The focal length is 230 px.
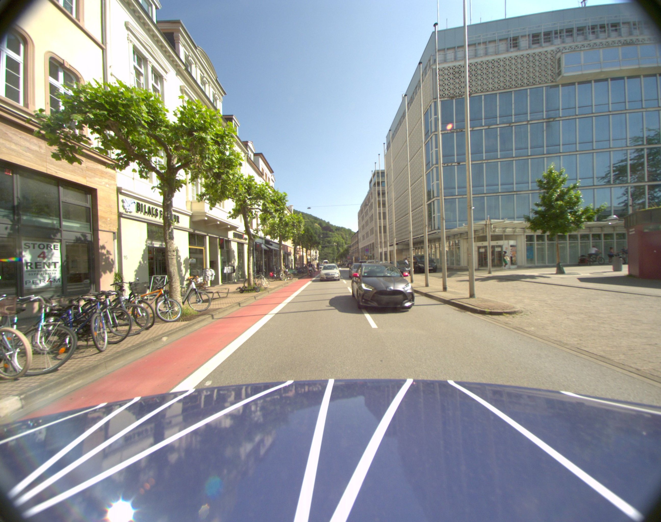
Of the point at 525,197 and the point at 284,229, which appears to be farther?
the point at 525,197

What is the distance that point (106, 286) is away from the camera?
31.0ft

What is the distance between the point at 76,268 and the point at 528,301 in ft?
56.2

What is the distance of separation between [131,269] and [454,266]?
95.8 feet

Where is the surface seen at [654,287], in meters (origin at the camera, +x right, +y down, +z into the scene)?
(13.21, 0.99, 9.51)

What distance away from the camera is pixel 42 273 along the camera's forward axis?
760 cm

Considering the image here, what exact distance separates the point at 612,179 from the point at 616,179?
0.41 metres

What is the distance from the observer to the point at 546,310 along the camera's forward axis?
7099 millimetres

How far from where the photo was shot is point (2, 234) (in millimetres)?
6616

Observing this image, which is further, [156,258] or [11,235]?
[156,258]

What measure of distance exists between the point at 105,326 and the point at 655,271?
67.2 feet

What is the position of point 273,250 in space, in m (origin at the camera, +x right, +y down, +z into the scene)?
(-9.29, -2.04, 37.10)

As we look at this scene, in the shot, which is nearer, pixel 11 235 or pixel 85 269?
pixel 11 235

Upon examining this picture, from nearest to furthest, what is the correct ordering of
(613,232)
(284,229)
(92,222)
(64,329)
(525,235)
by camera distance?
(64,329) < (92,222) < (284,229) < (525,235) < (613,232)

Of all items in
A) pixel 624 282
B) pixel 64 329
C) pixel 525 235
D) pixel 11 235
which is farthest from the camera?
pixel 525 235

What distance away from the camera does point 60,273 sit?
796cm

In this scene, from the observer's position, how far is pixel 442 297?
952cm

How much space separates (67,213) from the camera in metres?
9.57

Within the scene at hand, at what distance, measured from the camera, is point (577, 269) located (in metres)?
19.5

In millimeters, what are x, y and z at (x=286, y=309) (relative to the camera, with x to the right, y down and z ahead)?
(-1697, 1710, 8635)

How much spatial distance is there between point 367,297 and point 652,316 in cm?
731

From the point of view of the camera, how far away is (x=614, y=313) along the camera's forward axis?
641 cm

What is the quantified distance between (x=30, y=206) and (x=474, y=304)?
57.7ft
